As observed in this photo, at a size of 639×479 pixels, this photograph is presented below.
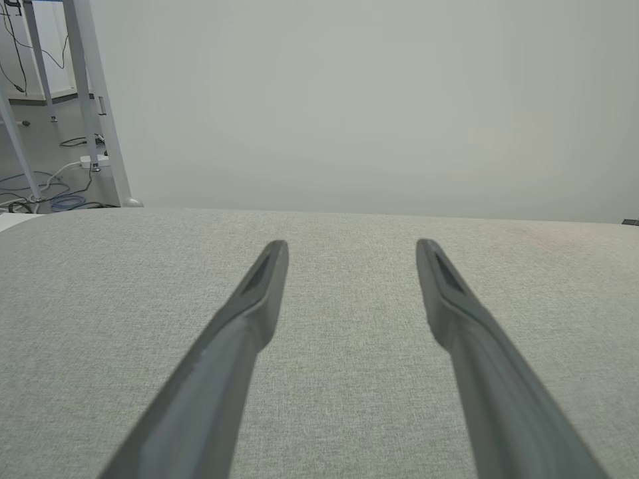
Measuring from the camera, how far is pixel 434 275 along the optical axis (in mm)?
87

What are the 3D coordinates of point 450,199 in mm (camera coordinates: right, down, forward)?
(296, -89, 706)

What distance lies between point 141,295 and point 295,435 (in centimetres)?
18.9

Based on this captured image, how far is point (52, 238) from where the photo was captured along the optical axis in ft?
1.278

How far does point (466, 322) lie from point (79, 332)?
0.993 feet

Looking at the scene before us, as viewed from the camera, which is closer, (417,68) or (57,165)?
(417,68)

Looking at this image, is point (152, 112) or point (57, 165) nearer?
point (152, 112)

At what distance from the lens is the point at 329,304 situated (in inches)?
11.91

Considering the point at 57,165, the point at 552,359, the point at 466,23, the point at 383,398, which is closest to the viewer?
the point at 383,398

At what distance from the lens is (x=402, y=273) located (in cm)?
34.6

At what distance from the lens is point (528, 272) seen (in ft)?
1.182

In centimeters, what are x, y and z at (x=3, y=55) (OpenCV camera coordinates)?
(-205.0, -119.3, 205.8)

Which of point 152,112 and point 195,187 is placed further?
point 195,187

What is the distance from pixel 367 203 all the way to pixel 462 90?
0.291 metres

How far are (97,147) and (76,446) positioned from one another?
1.668 meters

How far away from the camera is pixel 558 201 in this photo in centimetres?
69.6

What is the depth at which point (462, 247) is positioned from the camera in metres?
0.403

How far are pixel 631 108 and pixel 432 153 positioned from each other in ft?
1.322

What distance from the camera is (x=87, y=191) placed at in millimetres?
1326

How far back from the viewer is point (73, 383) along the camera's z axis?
23.0cm

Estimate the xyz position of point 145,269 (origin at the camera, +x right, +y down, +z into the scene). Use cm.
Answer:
(-17.4, 3.0, 33.5)

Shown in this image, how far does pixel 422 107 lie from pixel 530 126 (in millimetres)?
227

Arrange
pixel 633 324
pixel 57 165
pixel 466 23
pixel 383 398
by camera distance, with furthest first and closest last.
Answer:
1. pixel 57 165
2. pixel 466 23
3. pixel 633 324
4. pixel 383 398
